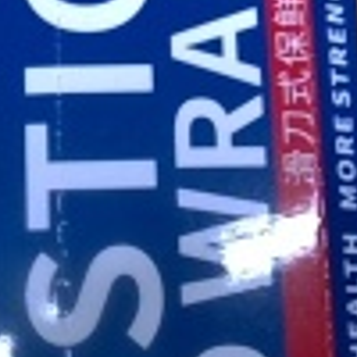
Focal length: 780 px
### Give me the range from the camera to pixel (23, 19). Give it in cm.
about 9cm

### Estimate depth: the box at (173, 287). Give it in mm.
about 86mm

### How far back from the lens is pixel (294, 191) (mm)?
about 91mm

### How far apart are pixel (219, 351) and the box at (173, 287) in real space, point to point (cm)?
about 1cm

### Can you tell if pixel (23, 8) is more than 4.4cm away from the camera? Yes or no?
yes

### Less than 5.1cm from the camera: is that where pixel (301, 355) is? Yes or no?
no

